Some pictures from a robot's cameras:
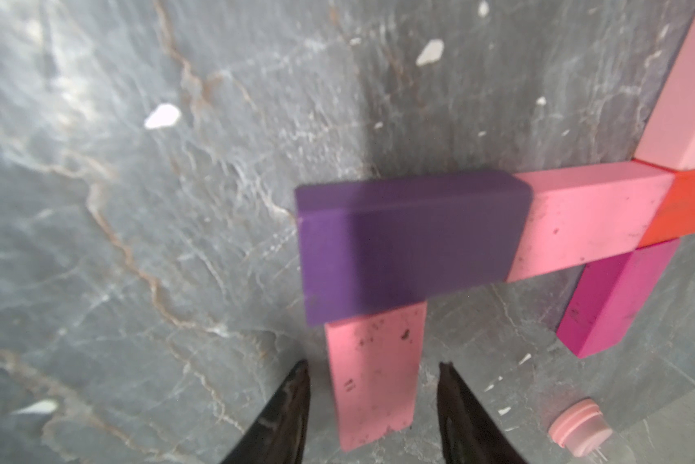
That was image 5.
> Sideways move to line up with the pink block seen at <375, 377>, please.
0.1cm to the left
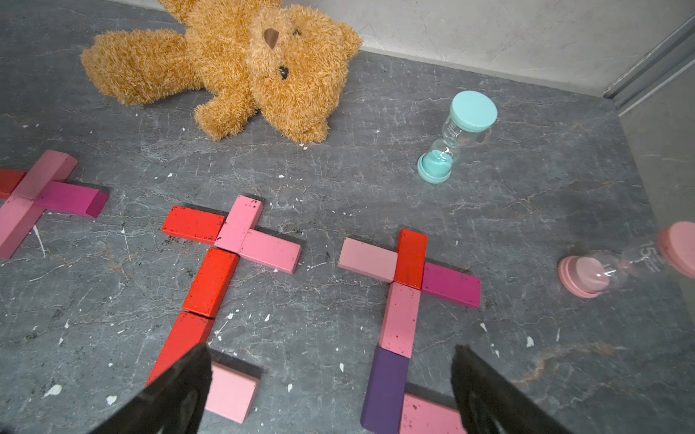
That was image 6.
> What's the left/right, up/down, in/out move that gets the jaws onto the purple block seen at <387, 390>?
4.6cm to the right; 13.6cm down; 6.6cm forward
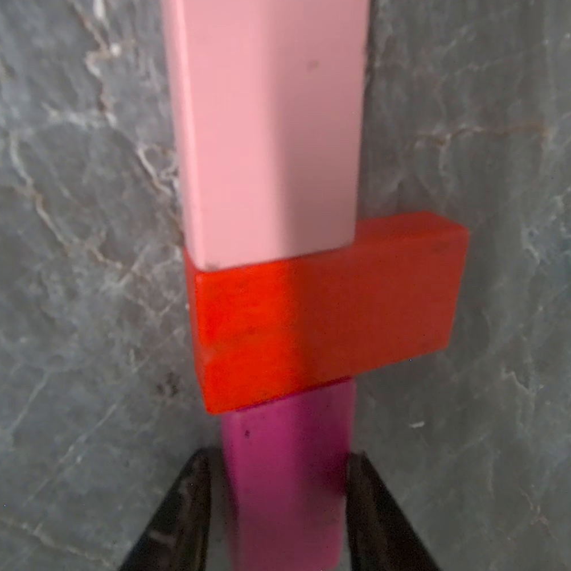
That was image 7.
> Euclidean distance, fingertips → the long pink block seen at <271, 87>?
approx. 8.3cm
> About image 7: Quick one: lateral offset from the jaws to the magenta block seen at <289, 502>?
0.1cm to the right
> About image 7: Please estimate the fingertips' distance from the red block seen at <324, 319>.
approx. 4.5cm
